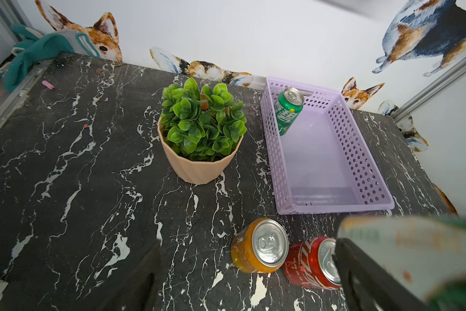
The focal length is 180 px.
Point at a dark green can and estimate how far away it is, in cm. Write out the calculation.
Pixel: (288, 103)
Edge pixels: (275, 102), (296, 117)
Span in the image = sqrt((296 - 275)**2 + (117 - 102)**2) = 26 px
True span ~ 6.0 cm
Distance from the camera = focal length * true span / span in the image = 180 * 6.0 / 26 = 41.5 cm
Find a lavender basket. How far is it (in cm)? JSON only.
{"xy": [325, 174], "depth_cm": 48.2}
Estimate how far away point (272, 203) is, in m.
0.397
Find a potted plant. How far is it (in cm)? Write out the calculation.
Pixel: (202, 129)
Edge pixels: (158, 125), (242, 138)
Span in the image = sqrt((242 - 158)**2 + (138 - 125)**2) = 85 px
True span ~ 13.1 cm
Distance from the camera = focal length * true span / span in the image = 180 * 13.1 / 85 = 27.7 cm
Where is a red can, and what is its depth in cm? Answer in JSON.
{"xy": [309, 266], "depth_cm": 26.0}
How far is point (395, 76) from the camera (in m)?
0.608
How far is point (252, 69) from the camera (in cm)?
54.6
